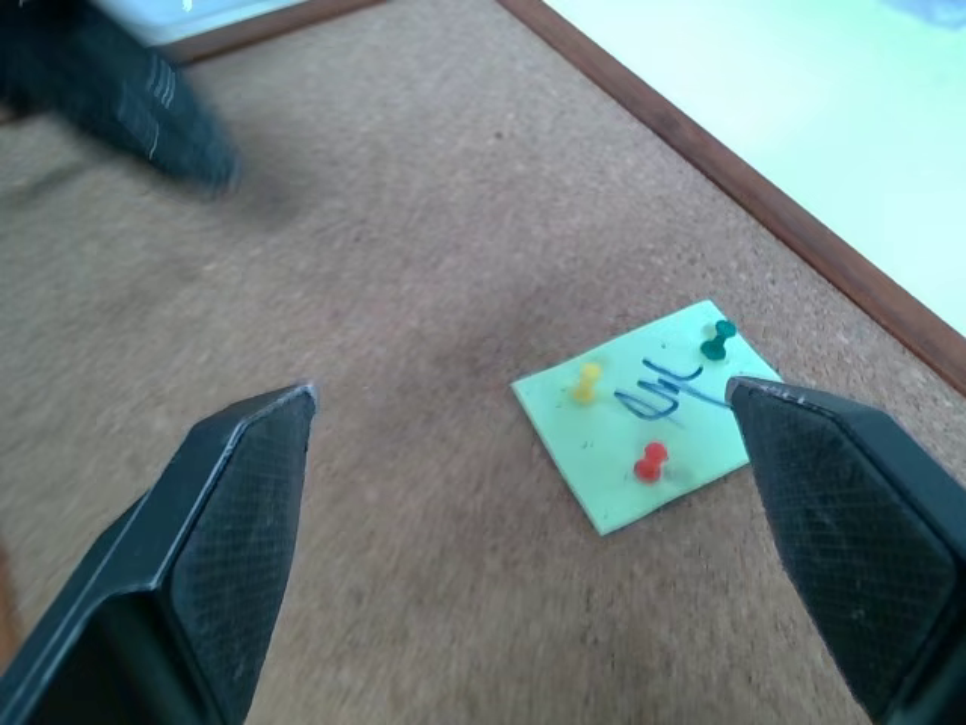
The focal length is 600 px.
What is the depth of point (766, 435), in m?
0.091
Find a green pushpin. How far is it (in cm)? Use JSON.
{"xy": [716, 342], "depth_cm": 18.8}
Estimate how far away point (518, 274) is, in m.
0.207
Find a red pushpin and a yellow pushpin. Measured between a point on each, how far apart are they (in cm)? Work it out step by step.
Red pushpin: at (651, 459), depth ~ 16.9 cm
Yellow pushpin: at (586, 382), depth ~ 18.3 cm
Gap across the image ~ 2.7 cm
Depth gap = 18.3 - 16.9 = 1.4 cm
Straight-line distance = sqrt(gap across the image**2 + depth gap**2) = sqrt(2.7**2 + 1.4**2) = 3.0 cm
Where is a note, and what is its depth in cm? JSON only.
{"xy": [648, 410], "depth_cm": 17.9}
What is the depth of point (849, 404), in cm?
7.7
